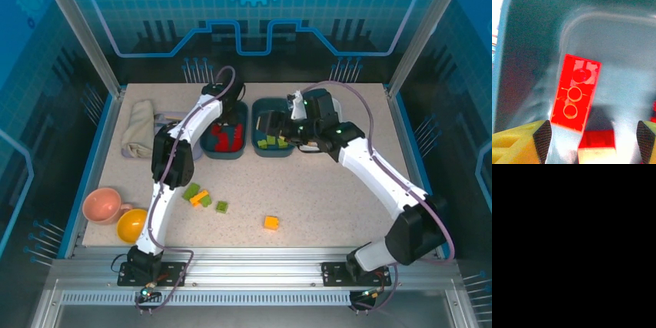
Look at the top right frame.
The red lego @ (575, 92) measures 3.2 cm across.
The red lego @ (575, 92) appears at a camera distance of 12.4 cm.
